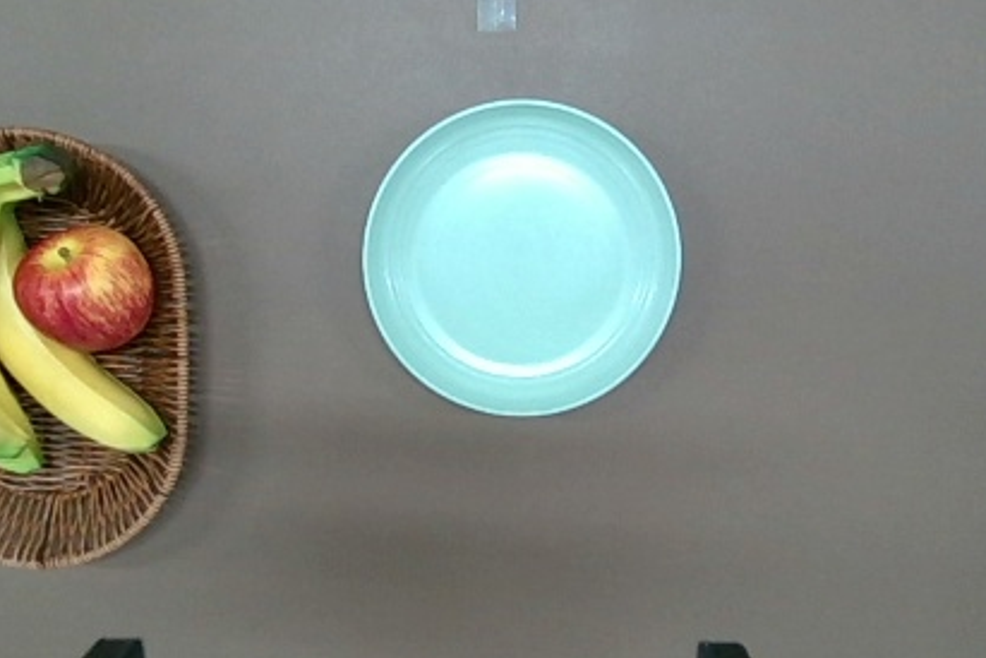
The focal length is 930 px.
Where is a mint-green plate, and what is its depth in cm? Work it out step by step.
Pixel: (519, 241)
Edges: (363, 258), (680, 258)
Span in the image = 680 - 363 = 317 px
True span ≈ 19.8 cm
Distance from the camera = focal length × true span / span in the image = 930 × 19.8 / 317 = 58.1 cm
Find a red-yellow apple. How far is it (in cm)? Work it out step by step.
Pixel: (82, 282)
Edges: (15, 289), (152, 289)
Span in the image = 152 - 15 = 137 px
True span ≈ 7.8 cm
Distance from the camera = focal length × true span / span in the image = 930 × 7.8 / 137 = 52.9 cm
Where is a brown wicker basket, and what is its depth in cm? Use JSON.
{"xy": [94, 498], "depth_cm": 61.6}
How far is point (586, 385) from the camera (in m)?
0.59
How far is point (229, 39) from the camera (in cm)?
59.2
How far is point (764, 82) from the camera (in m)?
0.59
